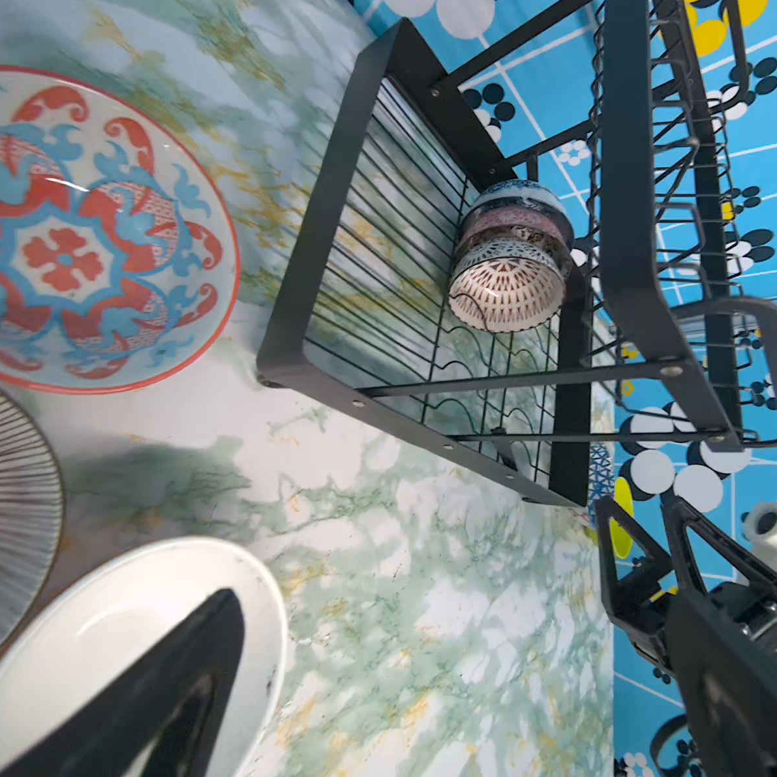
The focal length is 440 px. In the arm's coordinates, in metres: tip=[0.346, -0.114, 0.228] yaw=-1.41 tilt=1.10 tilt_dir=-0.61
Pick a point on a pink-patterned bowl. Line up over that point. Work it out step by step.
Pink-patterned bowl: at (41, 228)
Where the gripper would land: (101, 535)
Gap right in the image ≈ -0.046 m
Gap up in the image ≈ 0.134 m
Image right, in the arm's axes = (cos(yaw), sin(yaw)) = (cos(-1.41), sin(-1.41)) = (0.160, -0.987)
Image up, in the arm's axes = (-sin(yaw), cos(yaw)) = (0.987, 0.160)
Move = gap right × image right + gap up × image up = -0.046 × (0.160, -0.987) + 0.134 × (0.987, 0.160) = (0.125, 0.067) m
Target = tip + move = (0.346, -0.114) + (0.125, 0.067) = (0.471, -0.047) m
Distance to move = √(0.125² + 0.067²) = 0.142 m
Lined up before the move (within 0.02 m)? 0.142 ≥ 0.02, so no
